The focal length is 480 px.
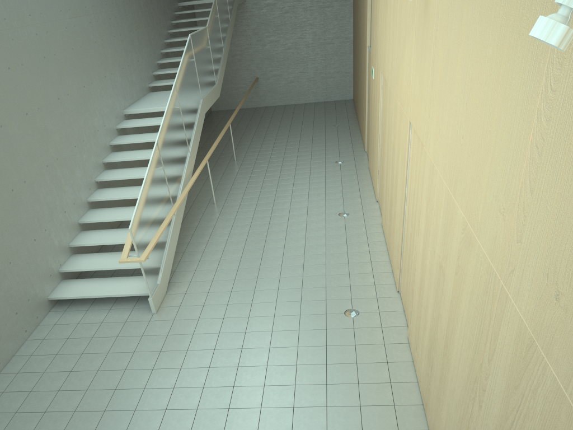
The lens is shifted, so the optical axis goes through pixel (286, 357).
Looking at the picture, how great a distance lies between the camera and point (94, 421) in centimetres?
474

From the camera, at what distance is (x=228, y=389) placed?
4944 millimetres

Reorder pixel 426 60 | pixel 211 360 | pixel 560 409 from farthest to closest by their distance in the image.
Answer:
pixel 211 360, pixel 426 60, pixel 560 409

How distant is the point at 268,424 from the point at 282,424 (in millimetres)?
133

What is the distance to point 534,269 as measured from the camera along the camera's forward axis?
1.93m

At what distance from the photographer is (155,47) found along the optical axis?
1085cm

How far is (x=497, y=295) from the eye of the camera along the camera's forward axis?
2378mm

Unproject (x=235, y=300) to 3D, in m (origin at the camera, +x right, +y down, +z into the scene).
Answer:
(-0.68, -0.76, 6.32)

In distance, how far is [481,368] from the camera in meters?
2.67

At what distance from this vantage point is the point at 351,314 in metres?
5.82

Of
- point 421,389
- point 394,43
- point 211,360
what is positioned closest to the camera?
point 421,389

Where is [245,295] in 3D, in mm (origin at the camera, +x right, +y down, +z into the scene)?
(-552, -825, 6380)

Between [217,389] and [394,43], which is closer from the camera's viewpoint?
[217,389]

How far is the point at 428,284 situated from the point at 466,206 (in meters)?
1.27

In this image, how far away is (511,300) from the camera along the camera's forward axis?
2.19 m

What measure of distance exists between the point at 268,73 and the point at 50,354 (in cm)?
1322

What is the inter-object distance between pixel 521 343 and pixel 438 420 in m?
1.85

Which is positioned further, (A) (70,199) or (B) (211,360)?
(A) (70,199)

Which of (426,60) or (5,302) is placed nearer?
(426,60)

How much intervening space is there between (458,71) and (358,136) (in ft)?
32.1

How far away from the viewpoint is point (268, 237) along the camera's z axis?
777 cm

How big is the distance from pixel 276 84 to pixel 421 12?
1281cm

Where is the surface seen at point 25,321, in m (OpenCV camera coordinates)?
(-3.30, -0.46, 6.01)
